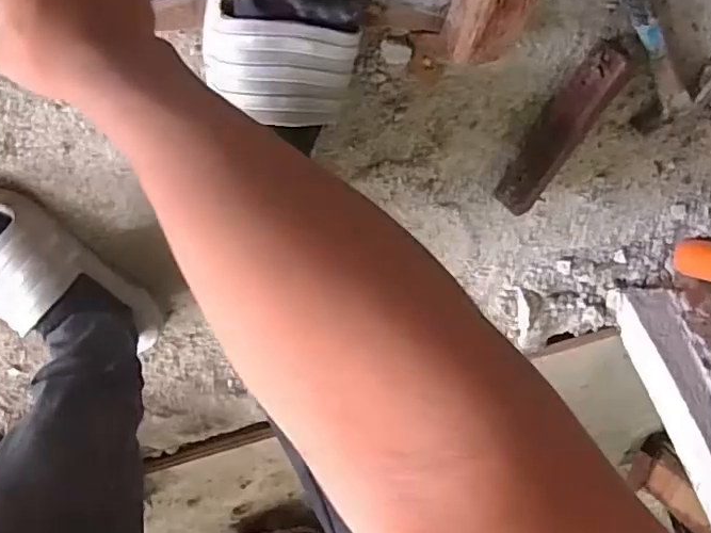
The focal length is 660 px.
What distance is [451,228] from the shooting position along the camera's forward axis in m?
0.766

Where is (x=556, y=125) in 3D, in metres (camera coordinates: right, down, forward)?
(0.203, -0.152, 0.645)

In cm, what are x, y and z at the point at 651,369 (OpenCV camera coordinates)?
(41.1, 12.9, 83.8)

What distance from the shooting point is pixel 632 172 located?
2.506ft

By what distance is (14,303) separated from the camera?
0.569 meters

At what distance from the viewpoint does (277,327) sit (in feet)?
0.748

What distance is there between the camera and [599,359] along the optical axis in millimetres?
1361

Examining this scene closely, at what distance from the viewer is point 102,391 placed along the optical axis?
0.503 metres

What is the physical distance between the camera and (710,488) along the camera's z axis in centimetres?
71.5

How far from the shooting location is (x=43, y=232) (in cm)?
57.9

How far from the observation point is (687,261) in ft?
2.932

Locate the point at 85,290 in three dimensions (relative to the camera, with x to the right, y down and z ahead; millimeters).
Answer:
(-263, 15, 604)
